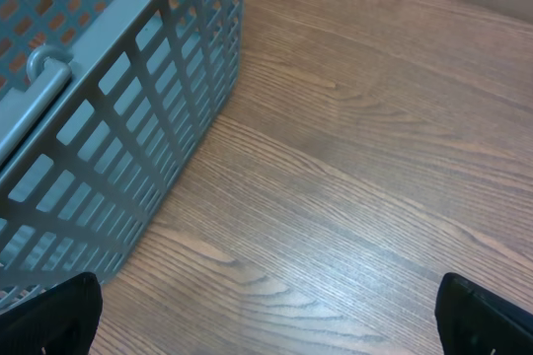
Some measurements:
[request] I want to know how far the basket located at column 159, row 70 is from the camera. I need it in cm. Round it.
[reply] about 22cm
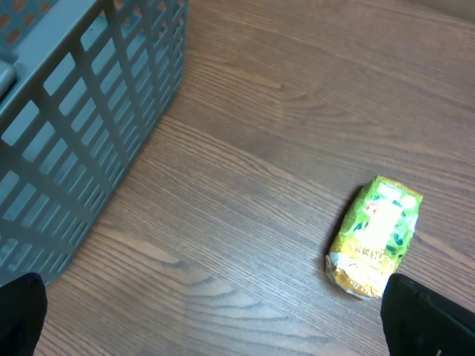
[request] I want to know how far the basket located at column 32, row 127 is from the camera. I need it in cm. Round it.
[reply] about 18cm
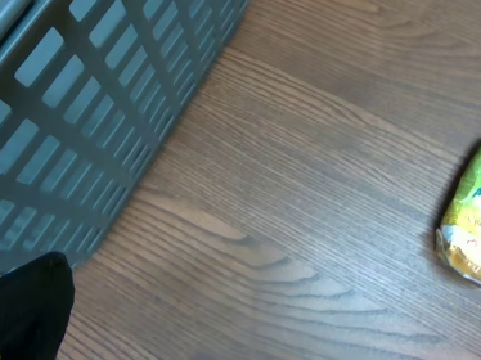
[request] I want to know how far the basket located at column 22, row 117 is from the camera. I need it in cm. Round it.
[reply] about 18cm
